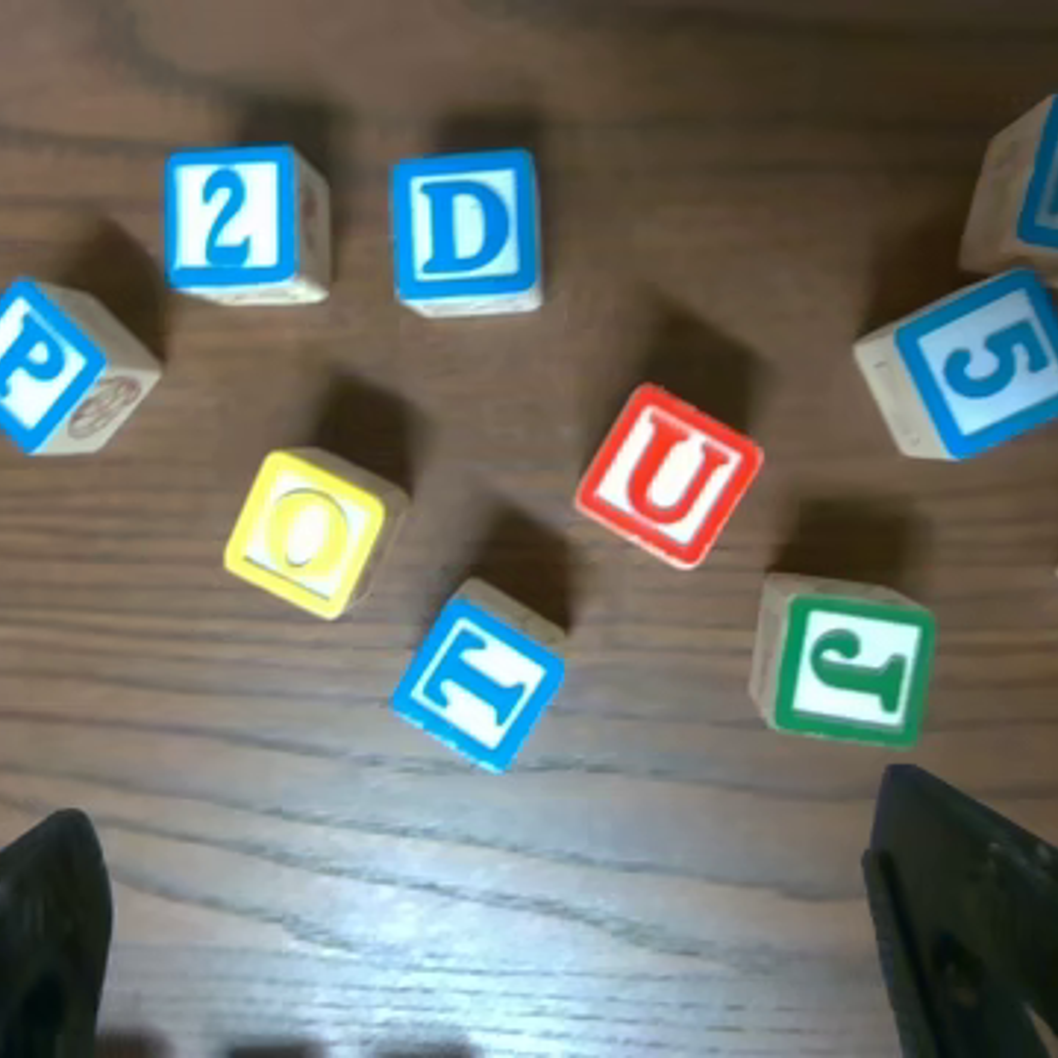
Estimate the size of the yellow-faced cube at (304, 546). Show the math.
Actual span ~ 3.3 cm
Edge pixels: (280, 594), (346, 463)
Apparent span = sqrt((346 - 280)**2 + (594 - 463)**2) = 147 px
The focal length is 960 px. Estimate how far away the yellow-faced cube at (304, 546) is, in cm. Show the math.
Depth = focal length * actual span / apparent span = 960 * 3.3 / 147 = 21.6 cm
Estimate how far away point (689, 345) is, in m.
0.228
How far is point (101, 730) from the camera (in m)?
0.258
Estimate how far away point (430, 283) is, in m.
0.205
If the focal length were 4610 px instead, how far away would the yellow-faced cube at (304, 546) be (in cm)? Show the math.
Depth = focal length * actual span / apparent span = 4610 * 3.3 / 147 = 103.5 cm
